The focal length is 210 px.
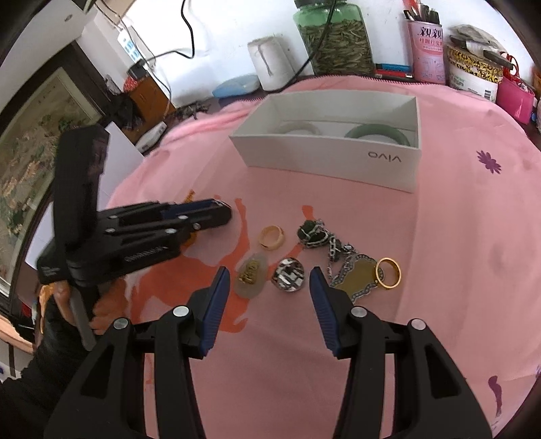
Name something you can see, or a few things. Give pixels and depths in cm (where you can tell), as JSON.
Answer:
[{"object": "pale pendant", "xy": [252, 276], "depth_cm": 16.0}, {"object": "gold ring", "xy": [389, 273]}, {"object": "cream ring", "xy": [271, 237]}, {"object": "white box", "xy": [335, 159], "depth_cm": 16.2}, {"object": "black-and-white ring", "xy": [289, 274]}]

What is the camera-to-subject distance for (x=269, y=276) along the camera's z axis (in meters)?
0.16

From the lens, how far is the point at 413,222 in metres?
0.13

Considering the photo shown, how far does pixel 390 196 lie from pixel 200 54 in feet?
1.82

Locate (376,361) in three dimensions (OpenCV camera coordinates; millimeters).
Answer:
(33, 44, 47)

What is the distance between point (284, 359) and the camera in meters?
0.12

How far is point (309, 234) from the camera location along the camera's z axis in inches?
5.76

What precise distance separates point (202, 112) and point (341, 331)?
49.7 cm

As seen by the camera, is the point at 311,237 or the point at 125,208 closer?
the point at 311,237

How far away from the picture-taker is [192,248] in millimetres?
203

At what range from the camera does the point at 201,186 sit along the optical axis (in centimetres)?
25.7

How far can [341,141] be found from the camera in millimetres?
143

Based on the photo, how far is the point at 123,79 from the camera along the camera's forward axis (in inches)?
62.50

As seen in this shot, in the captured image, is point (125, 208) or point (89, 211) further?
point (125, 208)

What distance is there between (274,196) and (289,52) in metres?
0.35

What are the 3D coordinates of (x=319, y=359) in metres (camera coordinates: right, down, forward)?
(0.032, 0.088, 0.108)

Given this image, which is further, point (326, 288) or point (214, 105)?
point (214, 105)

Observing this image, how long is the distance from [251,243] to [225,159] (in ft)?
0.47
